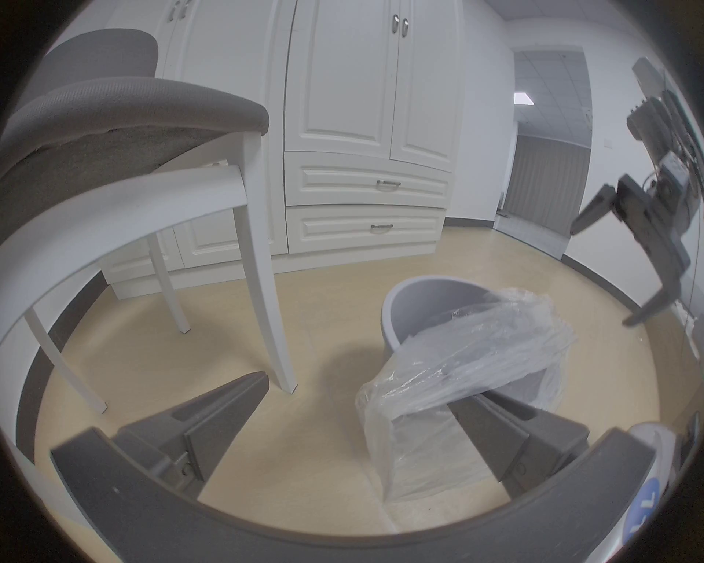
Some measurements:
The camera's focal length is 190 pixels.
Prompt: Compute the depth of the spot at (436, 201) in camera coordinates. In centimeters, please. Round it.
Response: 84 cm

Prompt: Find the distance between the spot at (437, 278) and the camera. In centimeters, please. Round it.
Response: 29 cm

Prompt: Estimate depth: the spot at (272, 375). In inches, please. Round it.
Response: 14 in

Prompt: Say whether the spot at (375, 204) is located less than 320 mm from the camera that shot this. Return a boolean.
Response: False

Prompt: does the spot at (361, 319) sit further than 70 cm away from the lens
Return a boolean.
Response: False

